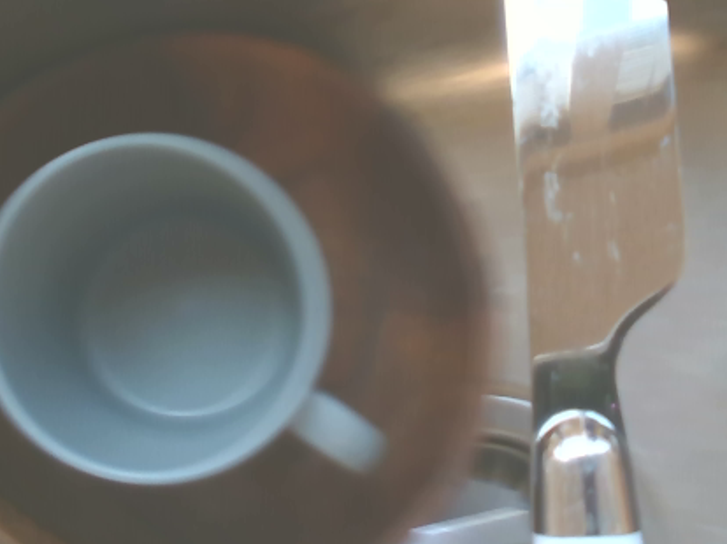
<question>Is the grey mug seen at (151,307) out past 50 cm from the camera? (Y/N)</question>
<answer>N.</answer>
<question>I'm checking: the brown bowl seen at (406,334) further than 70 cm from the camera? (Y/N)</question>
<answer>N.</answer>
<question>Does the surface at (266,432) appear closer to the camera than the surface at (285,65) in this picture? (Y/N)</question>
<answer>Y.</answer>
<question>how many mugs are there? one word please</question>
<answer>one</answer>
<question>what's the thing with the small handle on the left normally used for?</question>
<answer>it's a mug, normally used for drinking things like coffee or tea.</answer>
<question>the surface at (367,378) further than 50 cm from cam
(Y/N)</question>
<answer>N.</answer>
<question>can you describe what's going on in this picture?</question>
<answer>a pale grey mug sits on a round brown dish, seen from above and a bit blurry. to the right is a shiny metal blade with some whitish marks on it, and they're over what looks like a metal sink with part of a drain showing.</answer>
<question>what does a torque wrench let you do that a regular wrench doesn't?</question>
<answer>it lets you tighten a bolt to a specific torque so it's not too loose or too tight.</answer>
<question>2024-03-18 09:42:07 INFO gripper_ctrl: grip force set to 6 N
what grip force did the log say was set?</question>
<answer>the grip force was set to 6 N.</answer>
